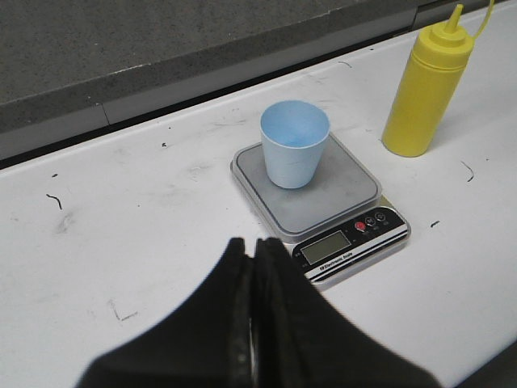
Query: Suppose the cup was accidentally set down in the bottle at (444, 44)'s spot. To return it, should it go right or left in this view?
Result: left
Query: Suppose someone exchanges the positions of the bottle at (444, 44) and the cup; where would the cup sit relative to the bottle at (444, 44) in the photo, right or left?
Result: right
